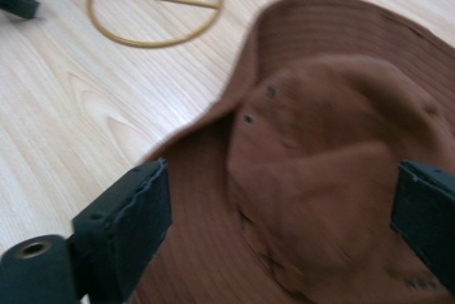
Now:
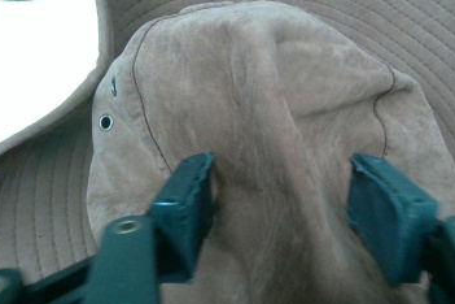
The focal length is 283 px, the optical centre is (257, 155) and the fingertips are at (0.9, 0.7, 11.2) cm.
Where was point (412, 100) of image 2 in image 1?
[439, 119]
